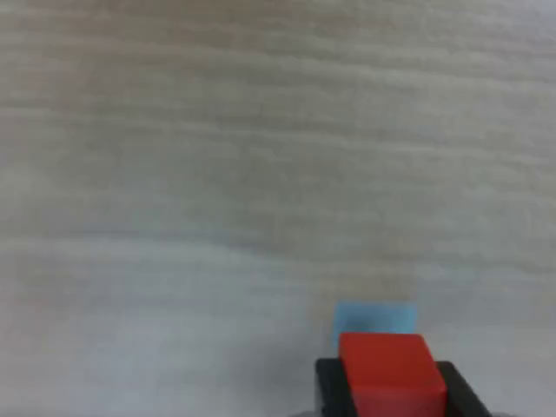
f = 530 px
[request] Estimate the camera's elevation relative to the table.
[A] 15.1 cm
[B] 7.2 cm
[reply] A
